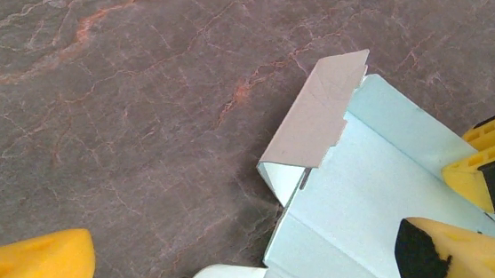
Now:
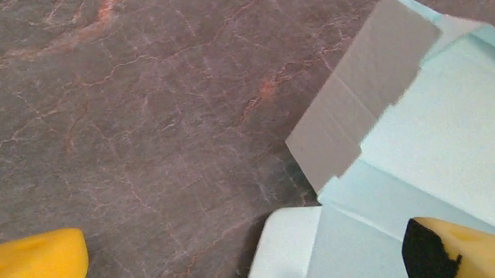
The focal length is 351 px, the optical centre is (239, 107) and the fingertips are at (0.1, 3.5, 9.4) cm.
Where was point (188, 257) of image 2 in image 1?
[174, 253]
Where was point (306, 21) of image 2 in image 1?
[276, 25]
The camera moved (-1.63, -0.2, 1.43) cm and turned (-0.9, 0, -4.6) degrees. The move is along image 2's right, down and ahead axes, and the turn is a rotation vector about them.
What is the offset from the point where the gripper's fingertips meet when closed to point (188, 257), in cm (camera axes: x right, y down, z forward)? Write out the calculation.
Same point in image 1: (174, 253)
Lens distortion: small
Without the rotation = (174, 253) rotated by (0.9, 0, 4.6) degrees = (163, 241)
Parallax in x = 163 − 188 = -25 px
Pixels from centre = 163 − 239 = -76 px
Depth = (focal length × move right − pixels from centre × move ahead) ÷ parallax = (351 × (-1.63) − (-76) × 1.43) ÷ (-25) = (-572.13 − (-108.68)) ÷ (-25) = -463.45 ÷ (-25) = 18.5 cm
Right of the camera = (x − centre x) × depth ÷ focal length = (188 − 239) × 18.5 ÷ 351 = -2.7 cm
Down from the camera = (y − centre y) × depth ÷ focal length = (257 − 107) × 18.5 ÷ 351 = 7.9 cm
From the fingertips = (right, down, depth) − fingertips = (-2.7, 7.9, 18.5) − (0.1, 3.5, 9.4) = (-2.8, 4.4, 9.1) cm
Between the fingers? no
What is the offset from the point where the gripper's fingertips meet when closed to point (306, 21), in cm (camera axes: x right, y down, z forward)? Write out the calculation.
Same point in image 1: (276, 25)
Lens distortion: small
Without the rotation = (276, 25) rotated by (0.9, 0, 4.6) degrees = (283, 22)
Parallax in x = 283 − 306 = -23 px
Pixels from centre = 283 − 239 = 44 px
Depth = (focal length × move right − pixels from centre × move ahead) ÷ parallax = (351 × (-1.63) − 44 × 1.43) ÷ (-23) = (-572.13 − 62.92) ÷ (-23) = -635.05 ÷ (-23) = 27.6 cm
Right of the camera = (x − centre x) × depth ÷ focal length = (306 − 239) × 27.6 ÷ 351 = 5.3 cm
Down from the camera = (y − centre y) × depth ÷ focal length = (21 − 107) × 27.6 ÷ 351 = -6.8 cm
From the fingertips = (right, down, depth) − fingertips = (5.3, -6.8, 27.6) − (0.1, 3.5, 9.4) = (5.2, -10.3, 18.2) cm
Between the fingers? no
